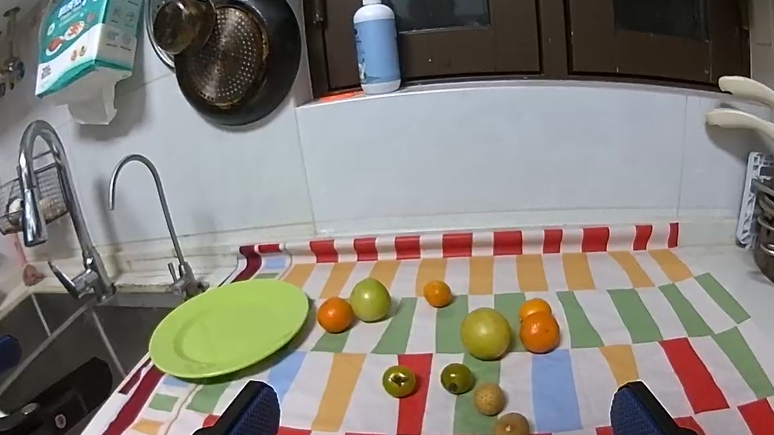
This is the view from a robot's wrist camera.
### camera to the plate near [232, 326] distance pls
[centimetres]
Roughly 46.9cm.

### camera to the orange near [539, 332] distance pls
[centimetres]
Roughly 38.7cm.

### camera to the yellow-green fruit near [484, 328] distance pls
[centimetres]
Roughly 38.3cm.

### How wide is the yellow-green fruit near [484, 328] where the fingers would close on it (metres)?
It's about 0.049m across.

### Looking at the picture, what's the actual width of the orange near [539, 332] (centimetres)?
Around 4.0cm, I'd say.

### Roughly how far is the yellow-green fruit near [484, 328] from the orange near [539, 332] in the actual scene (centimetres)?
That's roughly 5.5cm.

